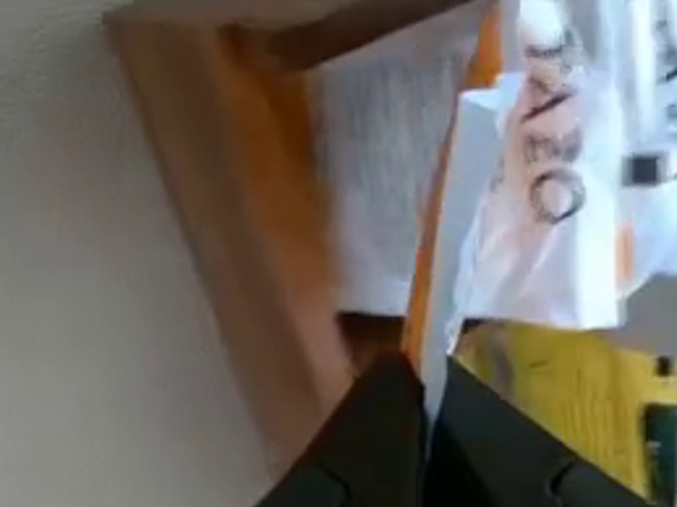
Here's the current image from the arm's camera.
> Which has more distance from the camera: point (424,401) or point (30,32)?
point (30,32)
> Give the depth of point (437,16) relative to the camera. Give it in meters.
0.138
> How much extra depth does point (401,95) have over point (414,469) (meters)?
0.070
